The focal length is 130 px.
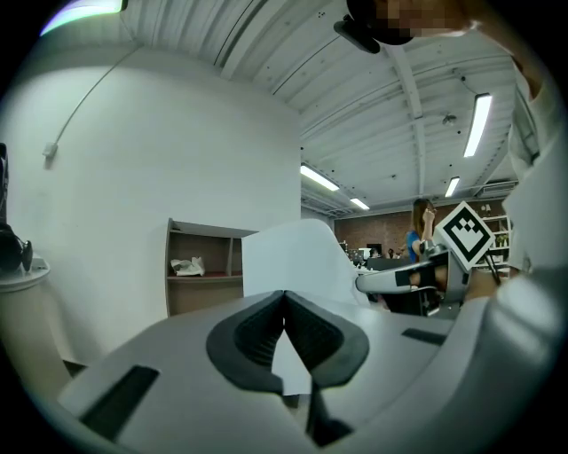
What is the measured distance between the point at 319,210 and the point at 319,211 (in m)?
0.054

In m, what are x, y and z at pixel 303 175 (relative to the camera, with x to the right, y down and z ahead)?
(0.448, -1.179, 2.957)

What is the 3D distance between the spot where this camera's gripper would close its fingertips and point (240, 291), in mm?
841

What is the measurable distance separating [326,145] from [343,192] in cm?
177.7

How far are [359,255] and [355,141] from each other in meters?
2.285

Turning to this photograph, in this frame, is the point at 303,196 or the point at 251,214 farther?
the point at 303,196

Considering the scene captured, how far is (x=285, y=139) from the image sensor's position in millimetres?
1212

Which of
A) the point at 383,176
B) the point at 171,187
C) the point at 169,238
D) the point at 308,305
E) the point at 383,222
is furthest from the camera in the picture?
the point at 383,222

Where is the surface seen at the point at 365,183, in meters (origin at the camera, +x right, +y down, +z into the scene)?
(2.108, -1.117, 3.072)

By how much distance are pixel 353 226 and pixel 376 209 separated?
107.8 cm

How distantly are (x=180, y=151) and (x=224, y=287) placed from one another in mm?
885

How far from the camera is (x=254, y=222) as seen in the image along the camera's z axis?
36.43 inches

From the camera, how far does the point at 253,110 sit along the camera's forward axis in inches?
39.23

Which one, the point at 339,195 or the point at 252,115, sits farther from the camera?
the point at 339,195

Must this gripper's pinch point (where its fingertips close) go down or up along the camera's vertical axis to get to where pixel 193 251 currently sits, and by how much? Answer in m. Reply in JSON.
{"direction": "down", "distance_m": 0.088}

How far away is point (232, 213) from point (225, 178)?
0.237 metres

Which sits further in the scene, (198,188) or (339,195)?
(339,195)

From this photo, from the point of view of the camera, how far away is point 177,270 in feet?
1.698

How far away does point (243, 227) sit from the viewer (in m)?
0.873

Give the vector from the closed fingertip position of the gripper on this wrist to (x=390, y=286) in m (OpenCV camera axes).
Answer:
(0.123, 0.021, 0.020)

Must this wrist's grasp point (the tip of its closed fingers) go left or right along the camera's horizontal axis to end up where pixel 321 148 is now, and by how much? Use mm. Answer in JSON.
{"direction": "right", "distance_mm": 660}

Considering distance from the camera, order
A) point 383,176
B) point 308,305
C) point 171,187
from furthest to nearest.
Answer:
point 383,176, point 171,187, point 308,305

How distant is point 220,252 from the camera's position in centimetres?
75.9

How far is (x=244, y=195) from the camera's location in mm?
896

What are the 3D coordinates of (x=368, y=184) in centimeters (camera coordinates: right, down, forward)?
(225.5, -109.8, 312.8)

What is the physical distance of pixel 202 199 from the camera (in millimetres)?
721

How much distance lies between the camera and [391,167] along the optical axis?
2.251m
